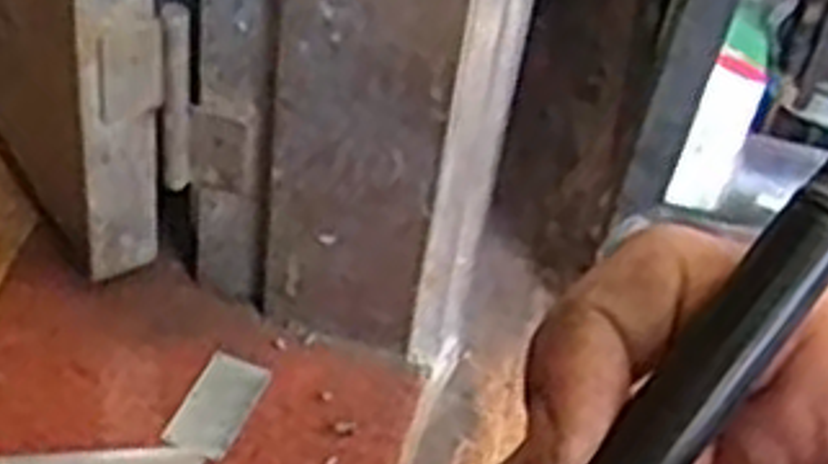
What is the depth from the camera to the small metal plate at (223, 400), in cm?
94.6
